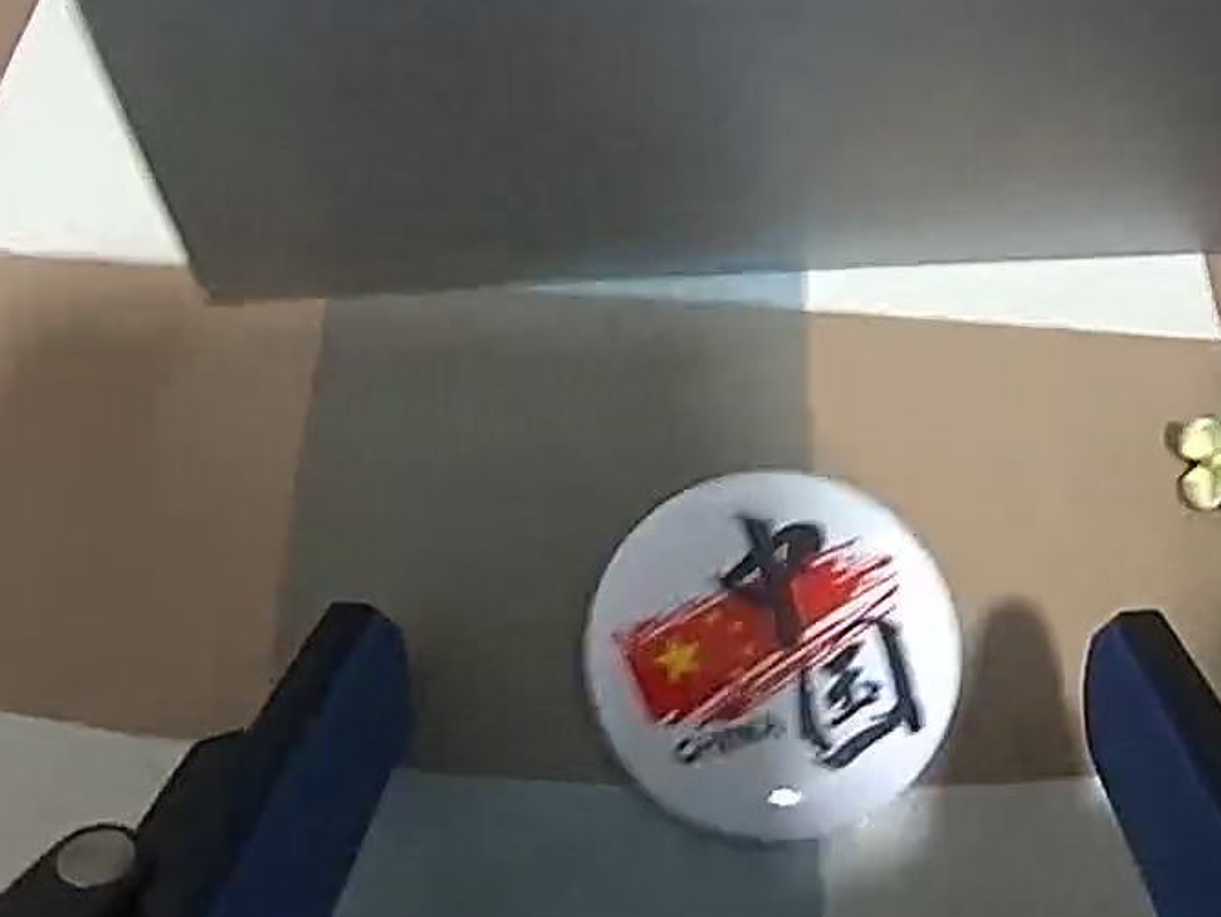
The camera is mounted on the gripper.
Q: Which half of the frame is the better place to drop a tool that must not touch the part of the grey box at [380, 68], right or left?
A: Right
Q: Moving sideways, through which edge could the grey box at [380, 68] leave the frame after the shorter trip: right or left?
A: Left
